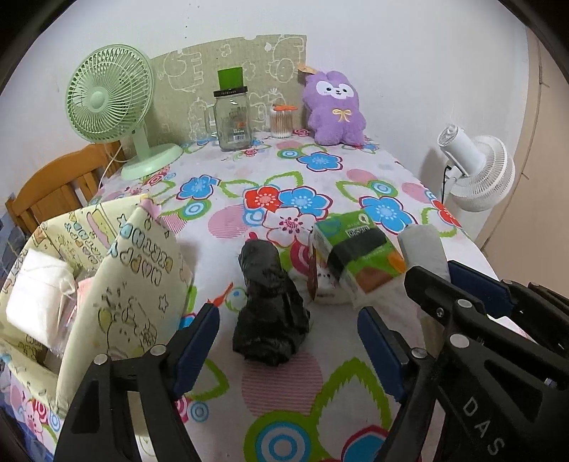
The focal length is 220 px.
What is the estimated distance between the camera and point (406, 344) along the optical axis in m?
0.075

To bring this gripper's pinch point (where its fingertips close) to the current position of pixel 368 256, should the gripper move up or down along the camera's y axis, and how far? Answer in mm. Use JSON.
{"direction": "up", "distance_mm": 29}

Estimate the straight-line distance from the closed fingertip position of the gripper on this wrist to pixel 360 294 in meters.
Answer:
0.050

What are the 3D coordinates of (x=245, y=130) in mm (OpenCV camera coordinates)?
(-87, -247, 404)

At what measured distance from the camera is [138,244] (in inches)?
4.47

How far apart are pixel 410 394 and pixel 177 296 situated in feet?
0.556

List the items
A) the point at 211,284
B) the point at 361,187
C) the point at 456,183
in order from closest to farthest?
1. the point at 211,284
2. the point at 361,187
3. the point at 456,183

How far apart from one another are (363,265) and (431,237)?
52 mm

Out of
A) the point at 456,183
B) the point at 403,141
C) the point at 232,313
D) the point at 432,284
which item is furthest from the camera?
the point at 403,141

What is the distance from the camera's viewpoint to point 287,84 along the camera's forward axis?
1.472ft

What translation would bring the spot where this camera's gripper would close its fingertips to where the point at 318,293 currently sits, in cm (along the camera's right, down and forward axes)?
(2.5, 0.0, 3.6)

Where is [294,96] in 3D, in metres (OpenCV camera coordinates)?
(0.022, -0.401, 0.474)

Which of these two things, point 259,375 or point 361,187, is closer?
point 259,375

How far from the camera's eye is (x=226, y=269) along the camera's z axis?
20.7 centimetres

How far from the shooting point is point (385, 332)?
0.085 metres

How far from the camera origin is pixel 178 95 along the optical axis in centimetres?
42.1

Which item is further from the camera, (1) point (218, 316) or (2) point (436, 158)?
(2) point (436, 158)

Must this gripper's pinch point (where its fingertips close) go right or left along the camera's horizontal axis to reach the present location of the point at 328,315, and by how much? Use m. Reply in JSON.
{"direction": "right", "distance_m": 0.034}

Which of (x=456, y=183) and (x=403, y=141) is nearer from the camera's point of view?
(x=456, y=183)

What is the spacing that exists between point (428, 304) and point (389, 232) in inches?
6.60

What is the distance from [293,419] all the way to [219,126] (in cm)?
48.1

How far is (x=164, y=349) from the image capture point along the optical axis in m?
0.071

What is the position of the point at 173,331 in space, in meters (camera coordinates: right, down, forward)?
(-0.088, 0.064, 0.145)

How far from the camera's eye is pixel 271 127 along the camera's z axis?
475 mm

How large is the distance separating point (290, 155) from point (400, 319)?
0.348 meters

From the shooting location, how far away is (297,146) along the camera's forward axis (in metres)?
0.431

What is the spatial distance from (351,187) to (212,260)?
0.220 metres
